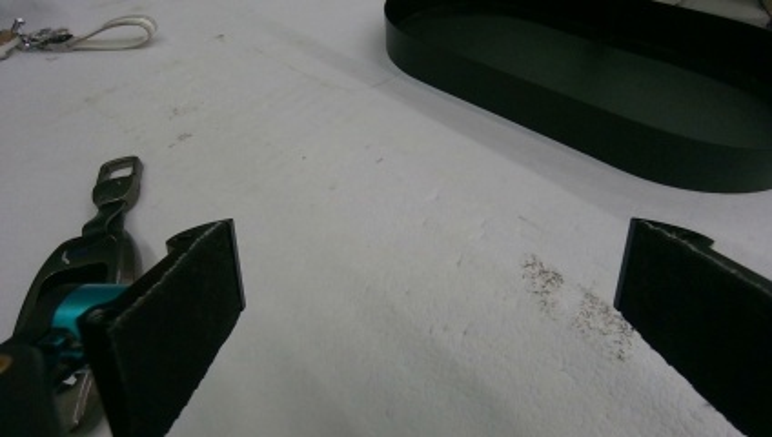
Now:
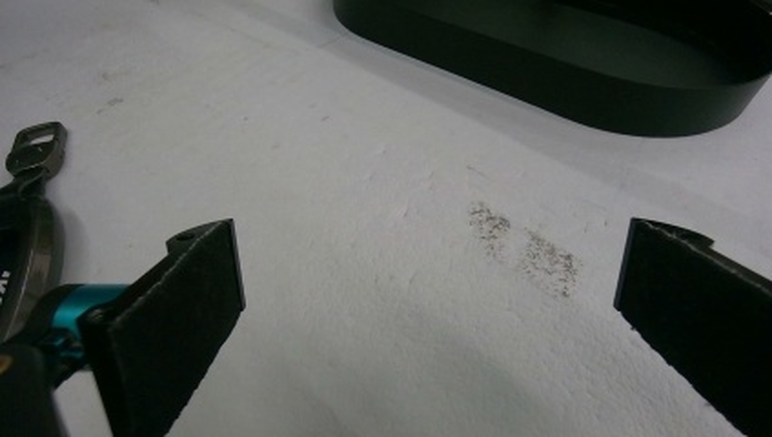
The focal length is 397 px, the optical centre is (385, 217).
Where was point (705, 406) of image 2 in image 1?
out of view
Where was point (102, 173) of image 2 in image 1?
[174, 207]
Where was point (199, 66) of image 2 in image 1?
[260, 103]
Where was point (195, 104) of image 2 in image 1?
[257, 142]
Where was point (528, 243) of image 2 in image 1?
[582, 300]
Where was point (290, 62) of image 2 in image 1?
[345, 102]
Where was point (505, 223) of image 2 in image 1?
[558, 277]
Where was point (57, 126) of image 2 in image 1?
[135, 160]
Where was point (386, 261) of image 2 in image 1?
[440, 311]
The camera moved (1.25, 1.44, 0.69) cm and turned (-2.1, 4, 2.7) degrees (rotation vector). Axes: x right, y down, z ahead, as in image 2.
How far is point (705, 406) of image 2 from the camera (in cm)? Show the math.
In image 1: out of view, so can't triangulate
Depth by eye ≈ 12.4 cm
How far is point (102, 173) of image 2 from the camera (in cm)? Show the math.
In image 1: (174, 207)
Lens distortion: small
Corrected for the turn = (174, 207) rotated by (2.1, -4, -2.7) degrees = (136, 203)
Disparity in x = 136 − 102 = 34 px
Pixels from centre = 136 − 385 = -249 px
Depth = (focal length × move right − pixels from centre × move ahead) ÷ disparity = (397 × 1.25 − (-249) × 0.69) ÷ 34 = (496.25 − (-171.81)) ÷ 34 = 668.06 ÷ 34 = 19.6 cm
